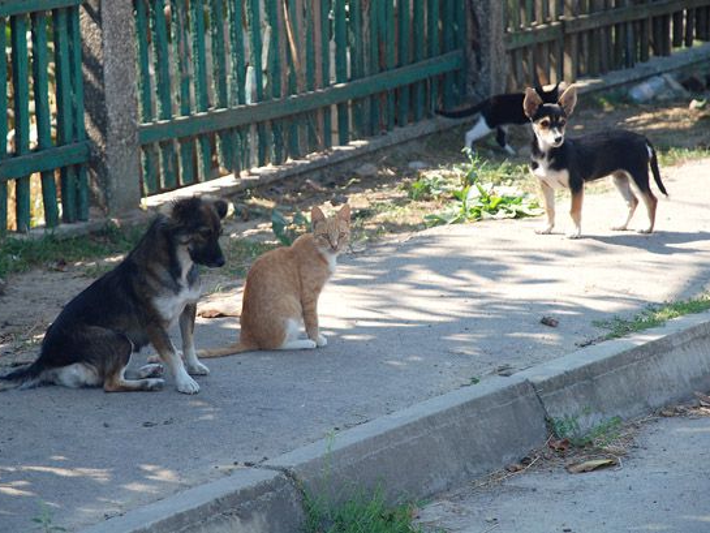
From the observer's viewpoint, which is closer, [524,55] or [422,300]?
[422,300]

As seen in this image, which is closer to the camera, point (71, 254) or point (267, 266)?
point (267, 266)

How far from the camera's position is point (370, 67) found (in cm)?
2523

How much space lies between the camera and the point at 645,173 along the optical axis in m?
18.4

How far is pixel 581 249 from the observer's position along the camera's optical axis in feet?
58.3

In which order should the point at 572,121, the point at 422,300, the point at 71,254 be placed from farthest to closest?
the point at 572,121 > the point at 71,254 > the point at 422,300

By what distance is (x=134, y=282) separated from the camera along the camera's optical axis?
12209 millimetres

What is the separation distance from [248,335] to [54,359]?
5.44 feet

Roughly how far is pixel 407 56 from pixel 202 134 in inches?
184

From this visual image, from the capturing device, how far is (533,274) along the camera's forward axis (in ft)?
54.5

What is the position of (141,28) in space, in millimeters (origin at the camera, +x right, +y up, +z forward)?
(-1660, 1853, 20622)

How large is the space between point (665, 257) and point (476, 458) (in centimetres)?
621

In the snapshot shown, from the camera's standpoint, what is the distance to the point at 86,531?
885 centimetres

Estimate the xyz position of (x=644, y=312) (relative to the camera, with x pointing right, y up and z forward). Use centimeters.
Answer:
(161, -25, 1482)

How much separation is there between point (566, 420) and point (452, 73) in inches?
612

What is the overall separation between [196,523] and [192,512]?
40 millimetres

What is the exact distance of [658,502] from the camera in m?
10.4

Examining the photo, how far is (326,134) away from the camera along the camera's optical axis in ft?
80.5

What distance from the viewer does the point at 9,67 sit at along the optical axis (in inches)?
903

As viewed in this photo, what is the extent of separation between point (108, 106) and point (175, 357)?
800 cm

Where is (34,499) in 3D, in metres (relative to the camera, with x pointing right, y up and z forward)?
(-1.15, -0.84, 9.52)

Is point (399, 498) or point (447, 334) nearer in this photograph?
point (399, 498)

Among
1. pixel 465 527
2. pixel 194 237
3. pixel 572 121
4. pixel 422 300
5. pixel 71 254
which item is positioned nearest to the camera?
pixel 465 527
